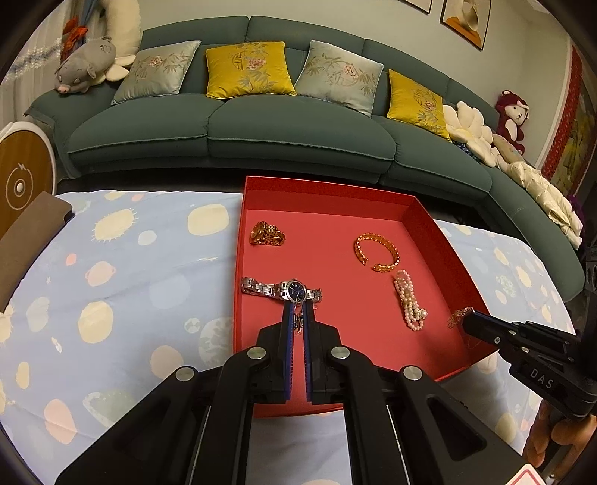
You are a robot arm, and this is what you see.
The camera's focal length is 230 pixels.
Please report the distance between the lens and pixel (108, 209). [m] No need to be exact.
0.24m
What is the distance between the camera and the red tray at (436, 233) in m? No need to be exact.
0.26m
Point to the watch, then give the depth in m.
(295, 290), 0.20m
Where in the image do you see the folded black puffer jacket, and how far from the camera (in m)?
folded black puffer jacket not visible
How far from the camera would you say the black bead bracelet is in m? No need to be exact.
not in the image
